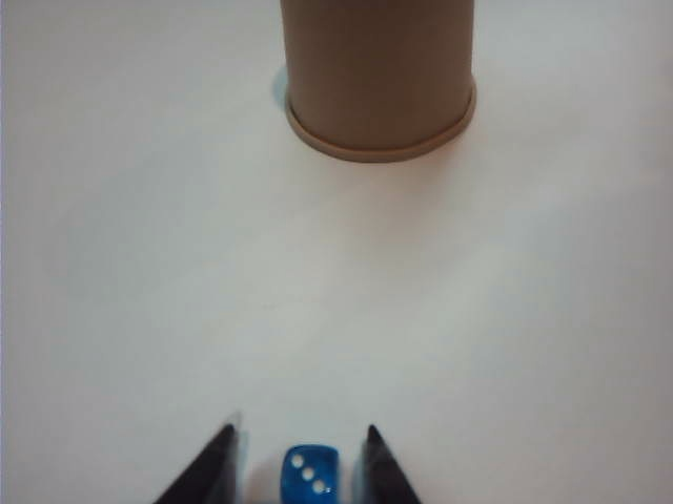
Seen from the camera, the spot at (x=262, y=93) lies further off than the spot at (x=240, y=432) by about 7.8 centimeters.
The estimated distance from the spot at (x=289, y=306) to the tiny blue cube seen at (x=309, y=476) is 4.9 centimeters.
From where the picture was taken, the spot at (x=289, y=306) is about 13.4 centimeters away.
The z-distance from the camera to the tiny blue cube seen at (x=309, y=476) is 9.8 centimeters.
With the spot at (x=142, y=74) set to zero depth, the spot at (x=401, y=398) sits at -9.1 centimeters.
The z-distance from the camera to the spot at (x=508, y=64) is 19.1 centimeters.
